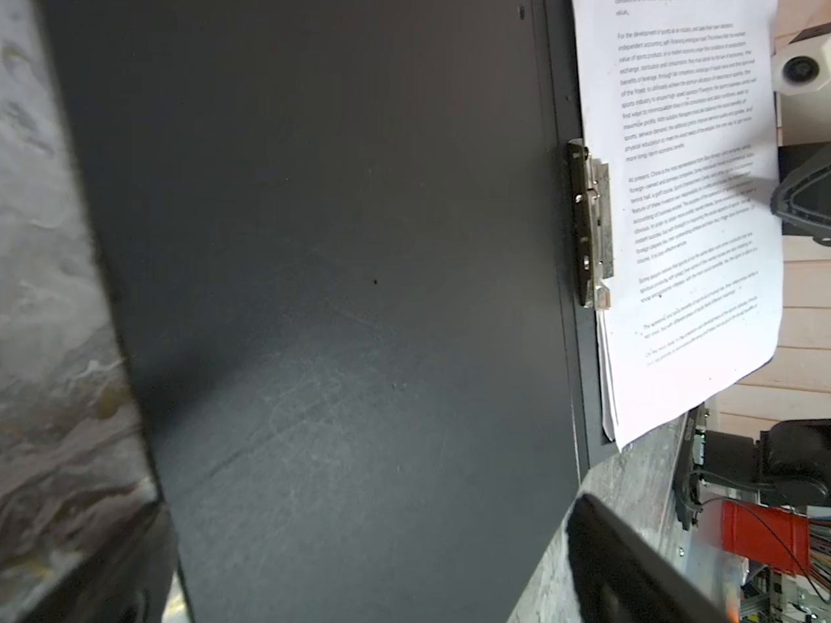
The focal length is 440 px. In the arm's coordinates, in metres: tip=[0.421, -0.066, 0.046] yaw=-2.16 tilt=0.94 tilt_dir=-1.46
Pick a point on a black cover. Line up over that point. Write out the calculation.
Black cover: pixel (298, 29)
Where the gripper would land: (273, 484)
Gap right in the image ≈ 0.003 m
Gap up in the image ≈ 0.116 m
Image right, in the arm's axes = (cos(yaw), sin(yaw)) = (cos(-2.16), sin(-2.16)) = (-0.556, -0.831)
Image up, in the arm's axes = (-sin(yaw), cos(yaw)) = (0.831, -0.556)
Move = gap right × image right + gap up × image up = 0.003 × (-0.556, -0.831) + 0.116 × (0.831, -0.556) = (0.095, -0.067) m
Target = tip + move = (0.421, -0.066) + (0.095, -0.067) = (0.516, -0.133) m
Distance to move = √(0.095² + (-0.067)²) = 0.116 m
Lined up before the move (within 0.02 m)? 0.116 ≥ 0.02, so no
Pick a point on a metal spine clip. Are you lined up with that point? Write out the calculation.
Metal spine clip: pixel (588, 171)
Where the gripper would land: (273, 484)
Gap right in the image ≈ 0.202 m
Gap up in the image ≈ 0.117 m
Image right, in the arm's axes = (cos(yaw), sin(yaw)) = (cos(-2.16), sin(-2.16)) = (-0.556, -0.831)
Image up, in the arm's axes = (-sin(yaw), cos(yaw)) = (0.831, -0.556)
Move = gap right × image right + gap up × image up = 0.202 × (-0.556, -0.831) + 0.117 × (0.831, -0.556) = (-0.015, -0.233) m
Target = tip + move = (0.421, -0.066) + (-0.015, -0.233) = (0.406, -0.299) m
Distance to move = √((-0.015)² + (-0.233)²) = 0.233 m
Lined up (within 0.02 m)? 0.233 ≥ 0.02, so no
